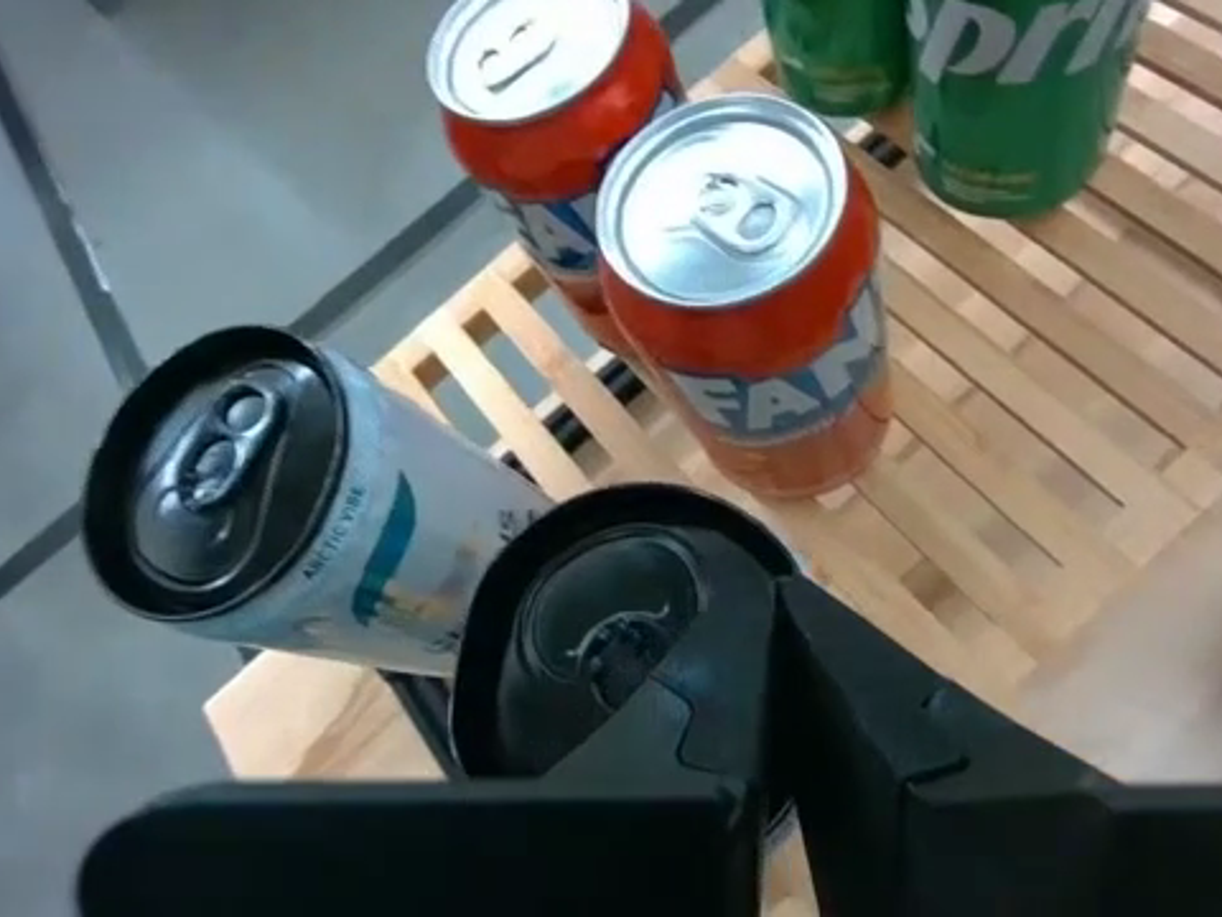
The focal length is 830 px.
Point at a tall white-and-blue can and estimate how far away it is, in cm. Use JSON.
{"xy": [258, 520], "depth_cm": 13.7}
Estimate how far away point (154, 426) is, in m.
0.150
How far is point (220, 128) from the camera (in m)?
2.010
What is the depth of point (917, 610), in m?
0.253
